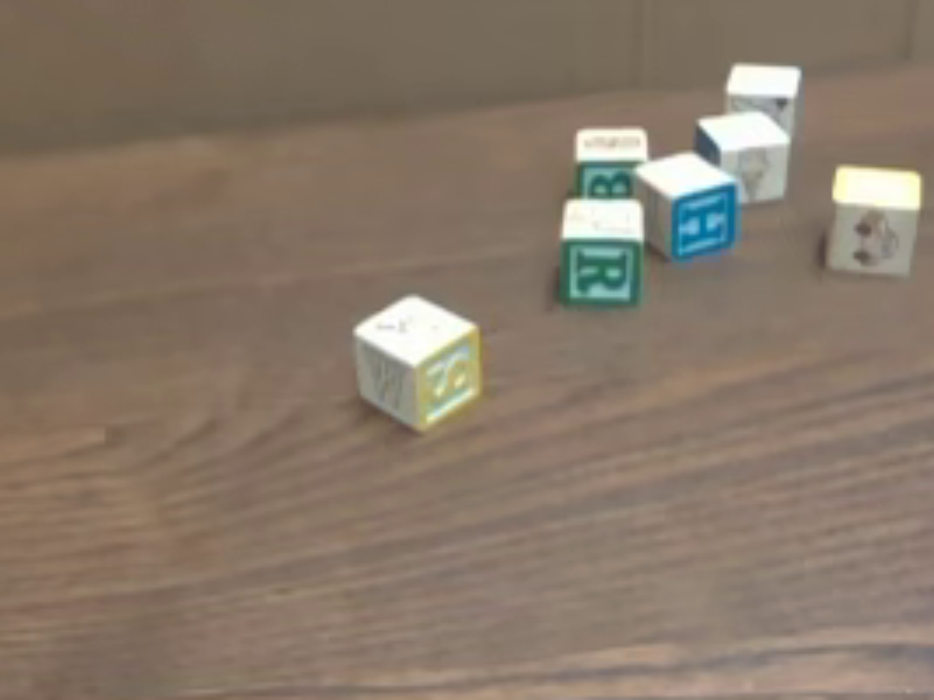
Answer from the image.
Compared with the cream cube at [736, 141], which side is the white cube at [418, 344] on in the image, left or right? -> left
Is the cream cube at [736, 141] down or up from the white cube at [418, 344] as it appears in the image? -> up
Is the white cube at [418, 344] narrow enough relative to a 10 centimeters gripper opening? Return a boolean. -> true
